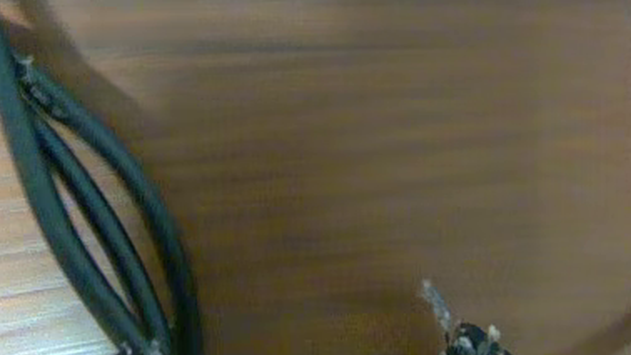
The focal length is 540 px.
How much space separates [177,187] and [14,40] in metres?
0.04

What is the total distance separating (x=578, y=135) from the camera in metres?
0.11

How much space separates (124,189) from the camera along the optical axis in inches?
3.93

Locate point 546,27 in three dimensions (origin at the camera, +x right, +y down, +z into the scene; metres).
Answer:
(0.046, -0.030, 0.110)

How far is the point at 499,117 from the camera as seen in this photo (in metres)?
0.11

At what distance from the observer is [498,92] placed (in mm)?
108

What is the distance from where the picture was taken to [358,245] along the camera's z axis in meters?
0.10

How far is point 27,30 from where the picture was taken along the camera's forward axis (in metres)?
0.10

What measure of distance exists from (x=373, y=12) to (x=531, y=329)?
0.232ft

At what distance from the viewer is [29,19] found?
3.82 inches

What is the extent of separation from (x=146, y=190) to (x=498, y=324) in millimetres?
74

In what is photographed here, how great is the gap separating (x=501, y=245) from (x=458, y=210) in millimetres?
11

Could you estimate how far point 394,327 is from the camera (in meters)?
0.11

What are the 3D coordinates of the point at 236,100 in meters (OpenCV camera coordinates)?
(-0.015, -0.014, 0.102)

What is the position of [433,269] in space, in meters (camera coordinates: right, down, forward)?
(0.023, 0.018, 0.107)

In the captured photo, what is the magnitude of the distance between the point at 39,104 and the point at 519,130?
0.09m

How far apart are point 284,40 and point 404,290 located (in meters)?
0.05

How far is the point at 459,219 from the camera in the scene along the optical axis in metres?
0.11
